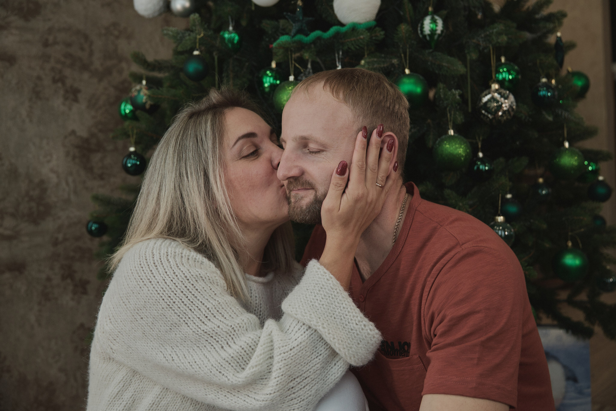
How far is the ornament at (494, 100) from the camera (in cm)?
138.0
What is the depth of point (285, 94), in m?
1.400
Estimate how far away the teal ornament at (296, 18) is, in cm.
150.0
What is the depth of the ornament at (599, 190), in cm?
173.0
